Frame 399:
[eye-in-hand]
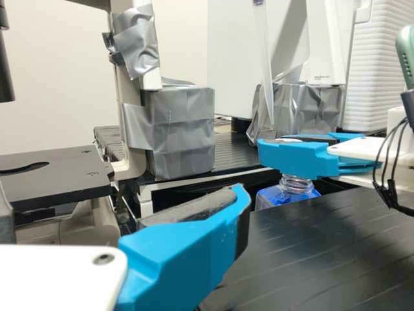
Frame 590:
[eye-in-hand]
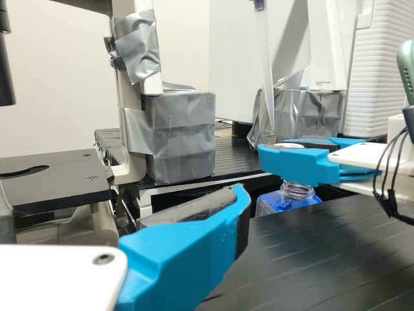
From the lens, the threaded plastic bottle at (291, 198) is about 0.344 m away.
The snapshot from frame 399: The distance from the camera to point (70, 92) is 0.999 m.
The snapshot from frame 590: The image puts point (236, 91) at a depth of 0.645 m.
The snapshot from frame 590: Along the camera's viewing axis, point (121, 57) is 0.303 m out.
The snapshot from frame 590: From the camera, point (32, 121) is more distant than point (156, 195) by 0.612 m.
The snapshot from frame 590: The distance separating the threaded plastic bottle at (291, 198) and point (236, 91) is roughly 0.363 m.
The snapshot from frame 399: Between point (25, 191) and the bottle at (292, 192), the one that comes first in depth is point (25, 191).
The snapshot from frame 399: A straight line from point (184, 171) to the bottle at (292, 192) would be 0.138 m long.
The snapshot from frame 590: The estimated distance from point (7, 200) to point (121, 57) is 0.177 m.
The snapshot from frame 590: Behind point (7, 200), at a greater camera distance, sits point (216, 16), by 0.400 m.
